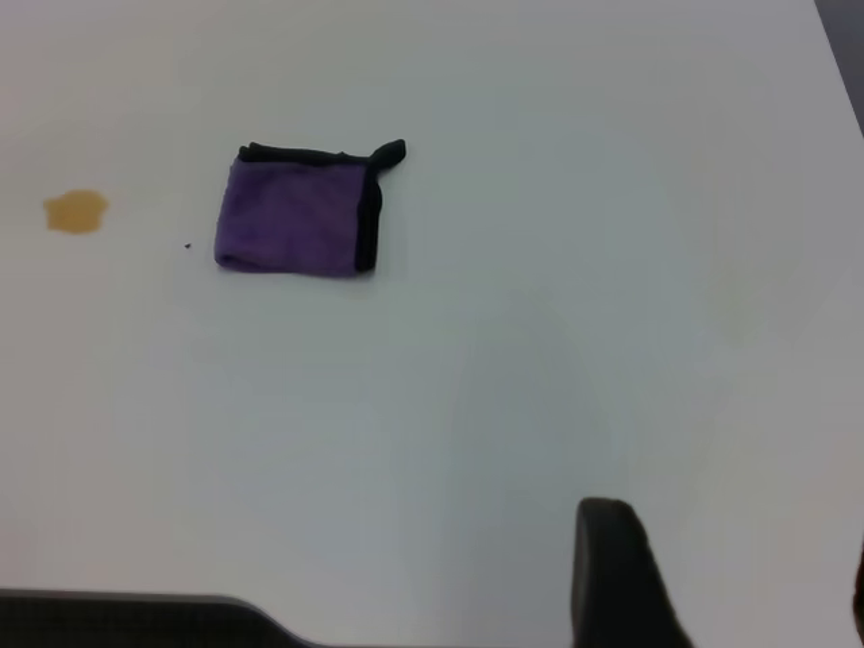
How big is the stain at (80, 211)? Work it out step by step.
Physical size ~ 4.1 cm
Endpoints: (46, 211), (104, 211)
Size in pixels = 104 - 46 = 58 px
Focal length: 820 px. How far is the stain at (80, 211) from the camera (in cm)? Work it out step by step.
Distance = focal length * physical size / size in pixels = 820 * 4.1 / 58 = 58.0 cm
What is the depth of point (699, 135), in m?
0.647
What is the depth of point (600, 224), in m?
0.600
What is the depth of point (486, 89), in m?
0.670
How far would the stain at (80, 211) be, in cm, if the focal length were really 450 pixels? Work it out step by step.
Distance = focal length * physical size / size in pixels = 450 * 4.1 / 58 = 31.8 cm
